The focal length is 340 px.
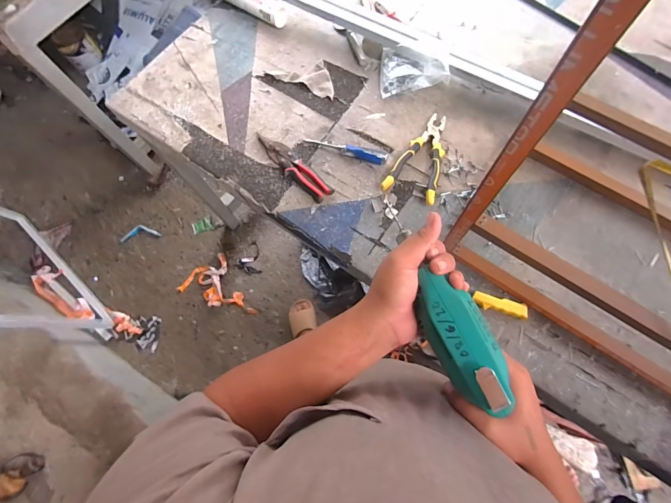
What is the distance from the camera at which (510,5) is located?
0.878 meters

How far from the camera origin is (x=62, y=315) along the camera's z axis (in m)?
1.465

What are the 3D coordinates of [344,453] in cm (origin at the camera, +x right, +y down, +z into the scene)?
(0.7, 14.0, 24.2)

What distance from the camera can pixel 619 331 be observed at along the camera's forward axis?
62.8 centimetres

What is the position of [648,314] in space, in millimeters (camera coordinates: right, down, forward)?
(437, 87, 459)

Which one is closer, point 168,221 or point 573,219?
point 573,219

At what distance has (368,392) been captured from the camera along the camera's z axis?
35.5cm

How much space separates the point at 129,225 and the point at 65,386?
0.727 meters

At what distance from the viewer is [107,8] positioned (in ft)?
6.223

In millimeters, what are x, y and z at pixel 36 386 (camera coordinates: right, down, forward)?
(-971, 436, 1177)

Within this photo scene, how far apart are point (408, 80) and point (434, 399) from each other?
727mm

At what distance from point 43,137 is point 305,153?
5.889 feet

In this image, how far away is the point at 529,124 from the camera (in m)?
0.317

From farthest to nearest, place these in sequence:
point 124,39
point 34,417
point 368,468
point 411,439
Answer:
point 124,39 → point 34,417 → point 411,439 → point 368,468

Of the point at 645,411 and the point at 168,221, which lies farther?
the point at 168,221

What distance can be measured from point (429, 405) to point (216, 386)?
0.222 m

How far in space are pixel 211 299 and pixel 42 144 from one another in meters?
1.262

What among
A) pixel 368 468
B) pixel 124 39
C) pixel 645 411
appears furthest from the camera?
pixel 124 39

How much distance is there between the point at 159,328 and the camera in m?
1.481

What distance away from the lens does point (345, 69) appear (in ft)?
2.830

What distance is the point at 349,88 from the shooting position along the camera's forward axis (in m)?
0.839

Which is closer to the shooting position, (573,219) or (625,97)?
(573,219)

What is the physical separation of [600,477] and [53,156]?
2770mm
